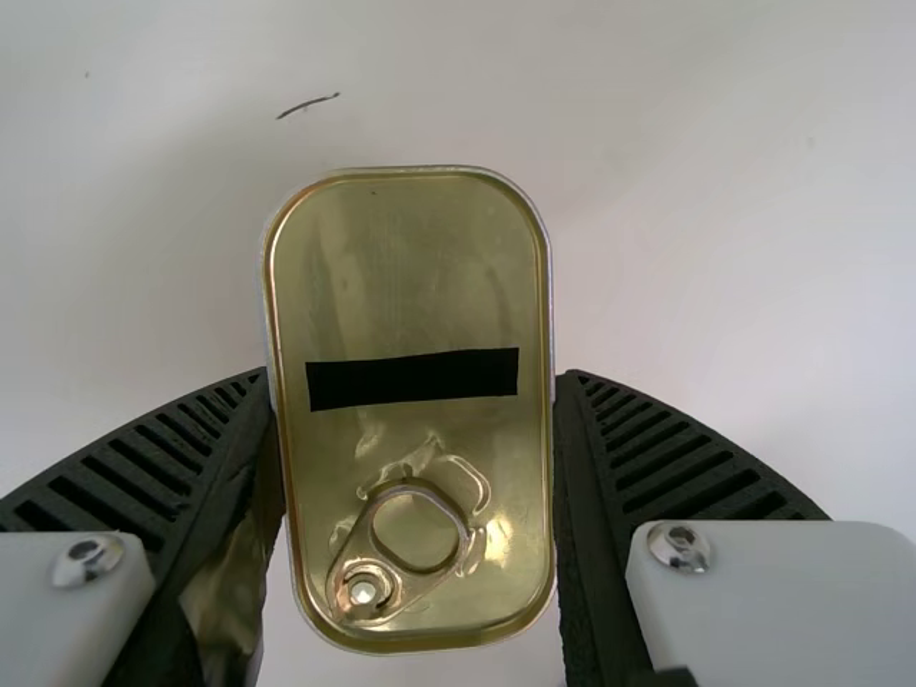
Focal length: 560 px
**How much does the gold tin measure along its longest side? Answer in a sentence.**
It's about 10.1 cm long.

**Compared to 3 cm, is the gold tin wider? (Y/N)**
Y

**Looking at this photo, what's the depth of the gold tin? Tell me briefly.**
Depth: 11.3 cm.

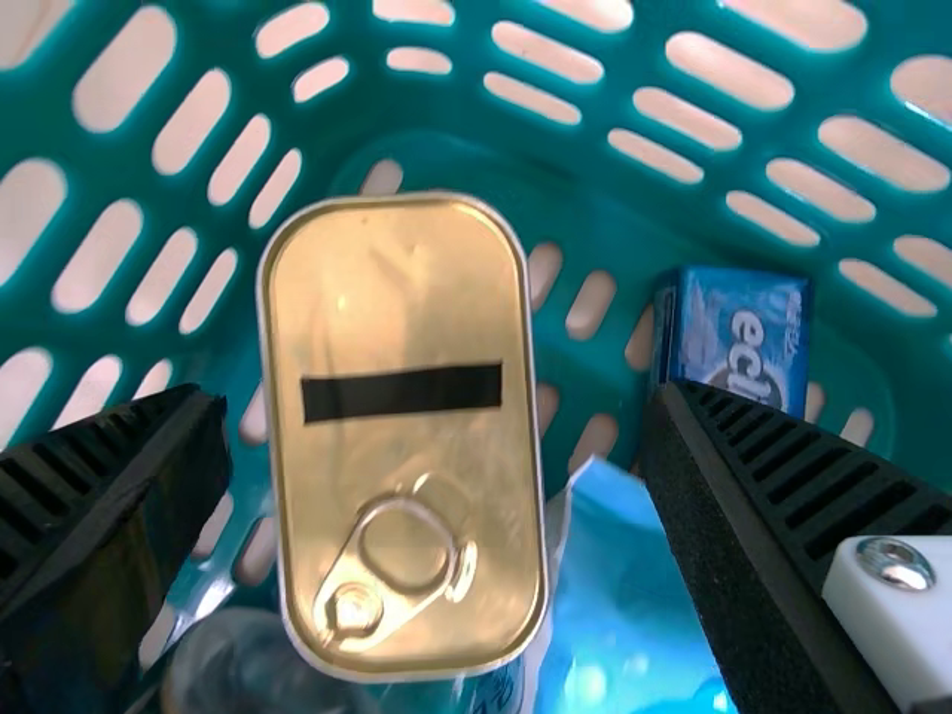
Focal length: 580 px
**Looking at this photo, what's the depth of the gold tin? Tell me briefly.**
Depth: 12.2 cm.

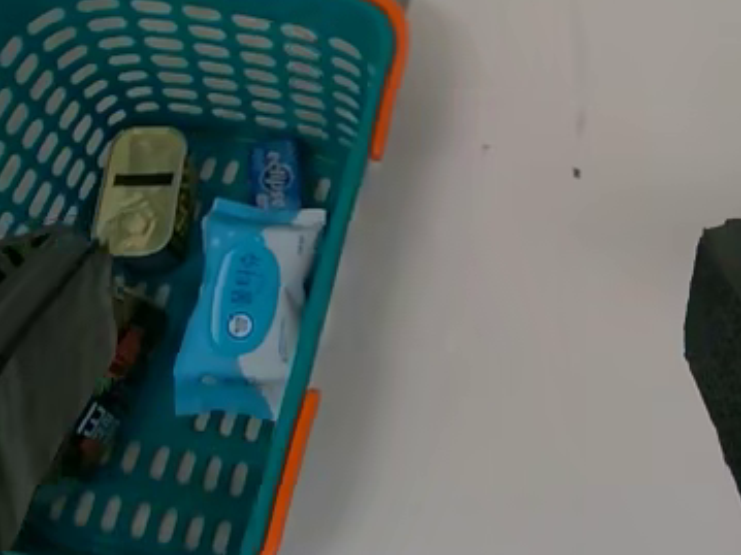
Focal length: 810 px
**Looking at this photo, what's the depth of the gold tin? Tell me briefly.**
Depth: 57.3 cm.

